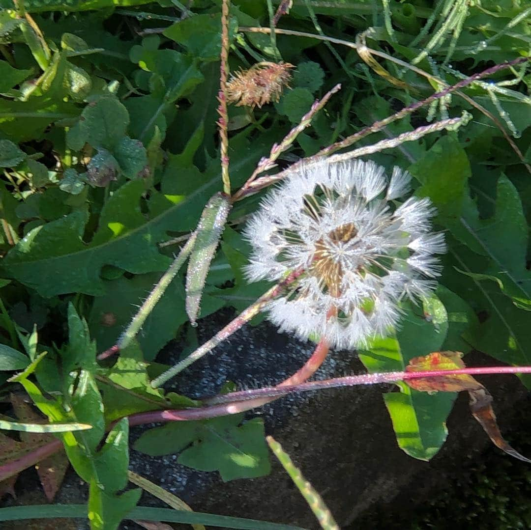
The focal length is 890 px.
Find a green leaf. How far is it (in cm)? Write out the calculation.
Pixel: (410, 402)
Endpoints: (410, 306), (420, 459)
Size in the image = √((420 − 410)² + (459 − 306)²) = 153 px
Physical size ≈ 3.3 cm
Distance from the camera = focal length × physical size ÷ size in the image = 890 × 3.3 ÷ 153 = 19.2 cm
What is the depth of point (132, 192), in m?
0.200
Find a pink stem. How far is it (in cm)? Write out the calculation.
Pixel: (239, 404)
Endpoints: (130, 425), (325, 358)
Size in the image = √((325 − 130)² + (425 − 358)²) = 206 px
Physical size ≈ 4.5 cm
Distance from the camera = focal length × physical size ÷ size in the image = 890 × 4.5 ÷ 206 = 19.4 cm
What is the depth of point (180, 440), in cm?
19.9
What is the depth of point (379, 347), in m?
0.197
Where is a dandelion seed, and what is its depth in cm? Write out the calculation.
Pixel: (343, 250)
Endpoints: (252, 251), (445, 248)
Size in the image = √((445 − 252)² + (251 − 248)²) = 193 px
Physical size ≈ 4.0 cm
Distance from the camera = focal length × physical size ÷ size in the image = 890 × 4.0 ÷ 193 = 18.4 cm
